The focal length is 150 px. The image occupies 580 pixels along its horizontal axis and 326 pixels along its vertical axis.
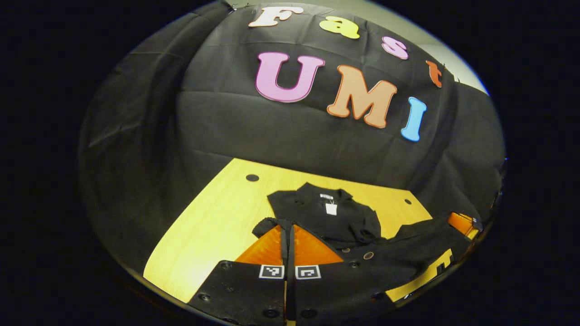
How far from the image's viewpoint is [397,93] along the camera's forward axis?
48.8 cm

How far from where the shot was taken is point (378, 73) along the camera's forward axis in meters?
0.459

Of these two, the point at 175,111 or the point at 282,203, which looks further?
the point at 175,111

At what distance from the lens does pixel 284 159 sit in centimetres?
71.6

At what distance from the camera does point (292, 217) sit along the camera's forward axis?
1.223 ft

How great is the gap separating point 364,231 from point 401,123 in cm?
64.9

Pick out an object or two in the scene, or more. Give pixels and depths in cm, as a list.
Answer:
- bench [213, 217]: 31.6 cm

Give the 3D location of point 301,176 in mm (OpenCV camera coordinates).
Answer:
(50, 62, 639)

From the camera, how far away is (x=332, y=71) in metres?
0.495

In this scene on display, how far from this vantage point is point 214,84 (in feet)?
1.751

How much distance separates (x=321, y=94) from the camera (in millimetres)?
555

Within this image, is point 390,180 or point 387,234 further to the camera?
point 390,180

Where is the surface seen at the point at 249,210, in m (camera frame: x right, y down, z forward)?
(-0.114, 0.147, 0.378)

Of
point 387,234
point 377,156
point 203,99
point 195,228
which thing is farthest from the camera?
point 377,156

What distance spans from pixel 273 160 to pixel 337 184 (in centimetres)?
34.3

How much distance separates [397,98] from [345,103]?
308mm

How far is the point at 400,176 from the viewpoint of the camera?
695 millimetres

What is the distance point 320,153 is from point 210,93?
0.652 meters
